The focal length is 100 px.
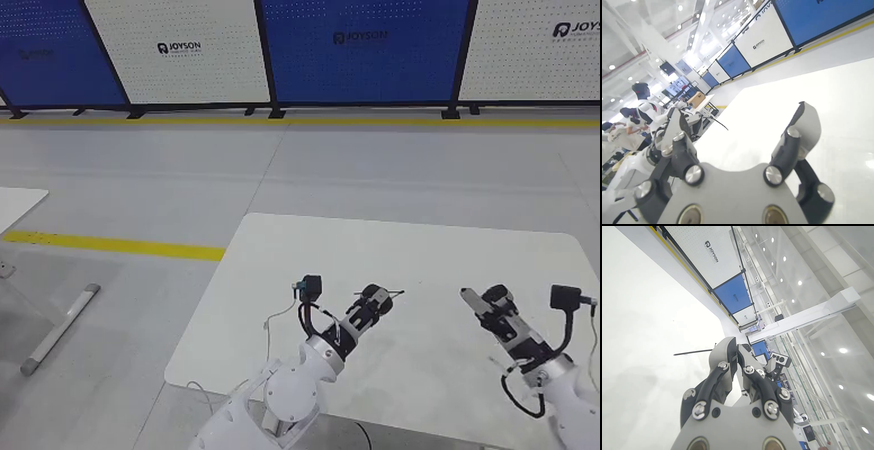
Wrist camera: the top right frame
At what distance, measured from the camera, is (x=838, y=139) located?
0.218 meters

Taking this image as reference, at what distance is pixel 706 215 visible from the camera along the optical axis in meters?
0.051

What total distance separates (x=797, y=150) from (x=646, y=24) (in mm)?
5137

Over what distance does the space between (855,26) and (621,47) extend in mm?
6052

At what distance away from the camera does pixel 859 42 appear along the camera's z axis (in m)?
1.102

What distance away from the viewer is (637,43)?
365.9 cm

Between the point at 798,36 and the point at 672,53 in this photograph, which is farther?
the point at 672,53

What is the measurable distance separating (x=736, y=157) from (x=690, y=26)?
5723mm

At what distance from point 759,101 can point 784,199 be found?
19.89 inches

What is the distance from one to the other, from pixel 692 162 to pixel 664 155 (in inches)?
1.16

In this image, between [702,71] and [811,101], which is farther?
[702,71]

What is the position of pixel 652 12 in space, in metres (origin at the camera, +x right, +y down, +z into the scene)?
(-2.648, -3.098, 2.987)

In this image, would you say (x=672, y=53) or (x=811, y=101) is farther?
(x=672, y=53)

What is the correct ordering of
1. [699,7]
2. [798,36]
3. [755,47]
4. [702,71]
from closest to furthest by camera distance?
[798,36], [755,47], [699,7], [702,71]

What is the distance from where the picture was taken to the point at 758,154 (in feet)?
1.113

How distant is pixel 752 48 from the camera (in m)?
2.671

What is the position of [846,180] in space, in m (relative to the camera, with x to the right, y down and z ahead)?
(0.186, 0.115, 0.178)

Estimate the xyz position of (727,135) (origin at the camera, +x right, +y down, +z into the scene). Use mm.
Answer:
(-53, 115, 534)

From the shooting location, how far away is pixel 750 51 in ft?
9.145

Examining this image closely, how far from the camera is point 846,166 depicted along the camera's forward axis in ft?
0.616

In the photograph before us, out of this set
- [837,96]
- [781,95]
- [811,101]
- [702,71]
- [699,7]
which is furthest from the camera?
[702,71]

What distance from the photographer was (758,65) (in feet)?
9.739

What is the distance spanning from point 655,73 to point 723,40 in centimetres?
340.0
